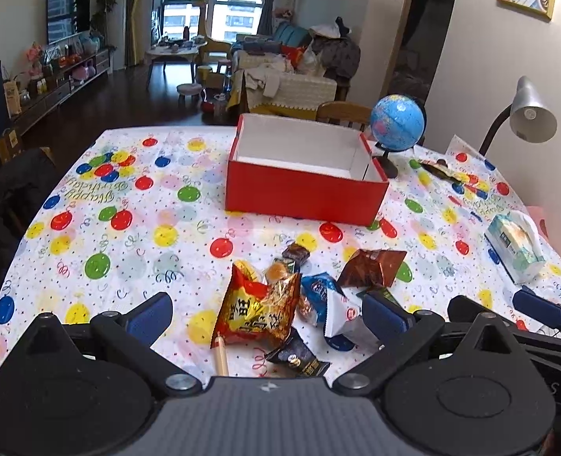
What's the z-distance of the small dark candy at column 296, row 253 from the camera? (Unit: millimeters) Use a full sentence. From the lens, the small dark candy at column 296, row 253 is about 450 millimeters away.
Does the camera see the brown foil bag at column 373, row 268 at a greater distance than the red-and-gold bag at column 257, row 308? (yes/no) yes
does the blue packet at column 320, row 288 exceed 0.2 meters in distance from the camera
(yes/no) yes
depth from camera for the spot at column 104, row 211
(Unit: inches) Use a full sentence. In camera coordinates, the spot at column 104, row 211 has a depth of 19 inches.
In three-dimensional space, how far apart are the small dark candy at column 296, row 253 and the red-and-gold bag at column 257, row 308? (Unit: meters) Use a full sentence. The Euclidean distance from the small dark candy at column 296, row 253 to the red-and-gold bag at column 257, row 308 measures 0.14 meters.
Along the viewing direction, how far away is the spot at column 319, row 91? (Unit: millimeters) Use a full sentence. From the lens, the spot at column 319, row 91 is about 2086 millimeters away.
